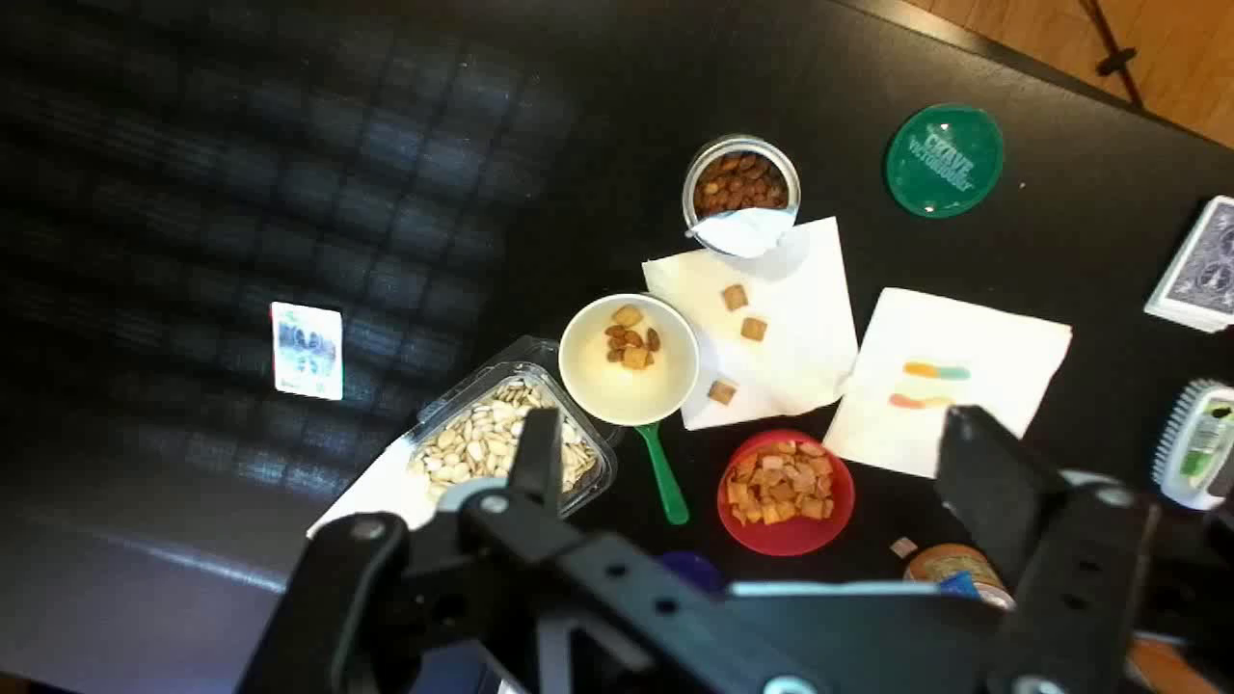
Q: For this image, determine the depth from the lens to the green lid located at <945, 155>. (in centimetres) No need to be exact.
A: 55 cm
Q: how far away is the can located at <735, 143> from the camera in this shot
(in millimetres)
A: 536 mm
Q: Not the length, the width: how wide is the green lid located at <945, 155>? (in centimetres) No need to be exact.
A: 9 cm
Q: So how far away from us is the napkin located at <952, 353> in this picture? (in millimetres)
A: 610 mm
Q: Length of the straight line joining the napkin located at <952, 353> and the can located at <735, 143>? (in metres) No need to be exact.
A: 0.27 m
